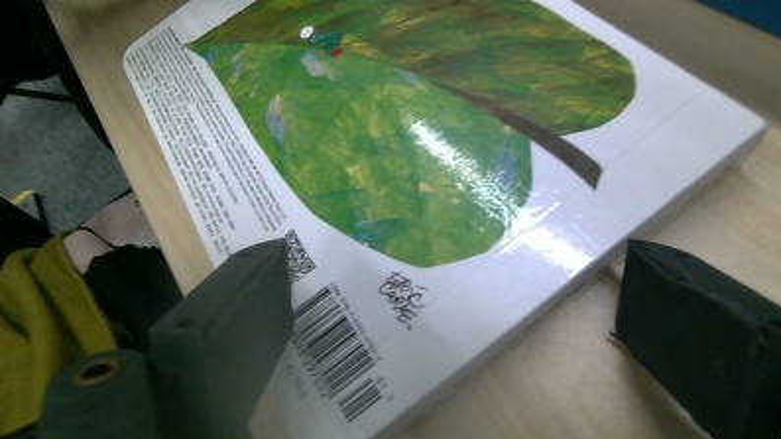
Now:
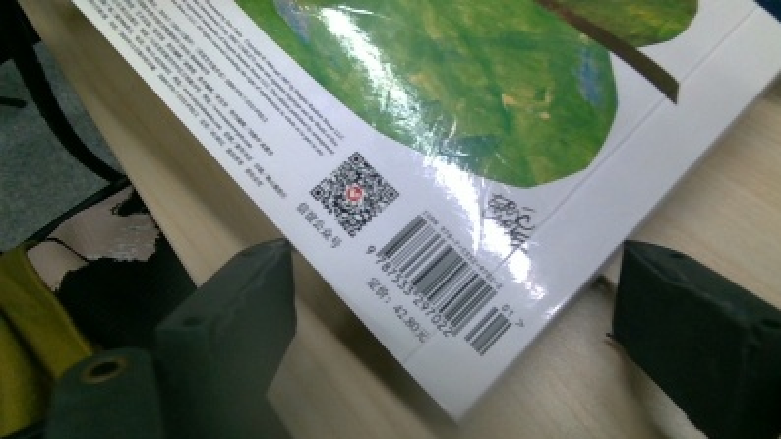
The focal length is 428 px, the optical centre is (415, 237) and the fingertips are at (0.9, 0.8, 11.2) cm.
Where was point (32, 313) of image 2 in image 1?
[68, 293]
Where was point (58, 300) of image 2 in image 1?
[84, 281]
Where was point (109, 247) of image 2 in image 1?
[132, 235]
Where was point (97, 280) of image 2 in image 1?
[120, 264]
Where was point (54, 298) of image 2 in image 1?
[81, 280]
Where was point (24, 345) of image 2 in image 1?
[59, 319]
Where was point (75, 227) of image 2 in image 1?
[105, 217]
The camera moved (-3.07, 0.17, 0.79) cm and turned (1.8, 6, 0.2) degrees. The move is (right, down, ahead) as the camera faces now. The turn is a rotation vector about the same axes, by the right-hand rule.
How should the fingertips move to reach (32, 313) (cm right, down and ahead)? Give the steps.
Match in image 1: (68, 293)
Lens distortion: small
Without the rotation = (68, 293) rotated by (-1.8, -6, -0.2) degrees = (-15, 314)
Parallax in x = -15 - 32 = -47 px
Pixels from centre = -15 - 415 = -430 px
Depth = (focal length * move right - pixels from centre * move ahead) / parallax = (428 * (-3.07) - (-430) * 0.79) / (-47) = (-1313.96 - (-339.7)) / (-47) = -974.26 / (-47) = 20.7 cm
Right of the camera ≈ -18.7 cm
Down from the camera ≈ 3.7 cm
From the fingertips = (right, down, depth) - fingertips = (-18.7, 3.7, 20.7) - (0.9, 0.8, 11.2) = (-19.6, 2.9, 9.5) cm
Between the fingers? no
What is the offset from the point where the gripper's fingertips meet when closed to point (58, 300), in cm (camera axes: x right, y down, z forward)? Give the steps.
Match in image 1: (84, 281)
Lens distortion: small
Without the rotation = (84, 281) rotated by (-1.8, -6, -0.2) degrees = (4, 301)
Parallax in x = 4 - 58 = -54 px
Pixels from centre = 4 - 415 = -411 px
Depth = (focal length * move right - pixels from centre * move ahead) / parallax = (428 * (-3.07) - (-411) * 0.79) / (-54) = (-1313.96 - (-324.69)) / (-54) = -989.27 / (-54) = 18.3 cm
Right of the camera ≈ -15.5 cm
Down from the camera ≈ 2.7 cm
From the fingertips = (right, down, depth) - fingertips = (-15.5, 2.7, 18.3) - (0.9, 0.8, 11.2) = (-16.4, 1.9, 7.1) cm
Between the fingers? no
